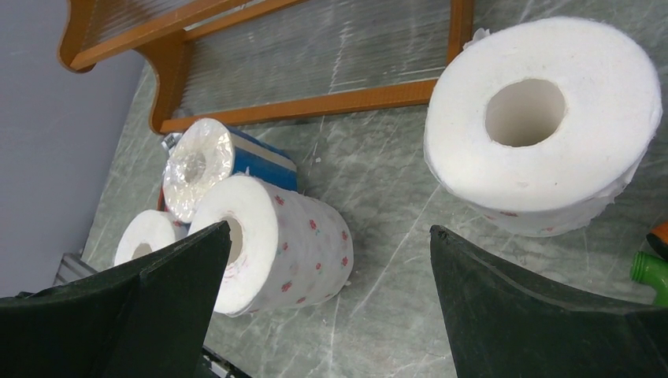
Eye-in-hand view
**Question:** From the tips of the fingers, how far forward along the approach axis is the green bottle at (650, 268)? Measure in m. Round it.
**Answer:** 0.02

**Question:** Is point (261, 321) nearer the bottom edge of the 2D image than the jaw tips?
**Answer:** yes

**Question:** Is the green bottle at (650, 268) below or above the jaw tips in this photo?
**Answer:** below

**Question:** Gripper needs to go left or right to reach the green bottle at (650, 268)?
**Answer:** right

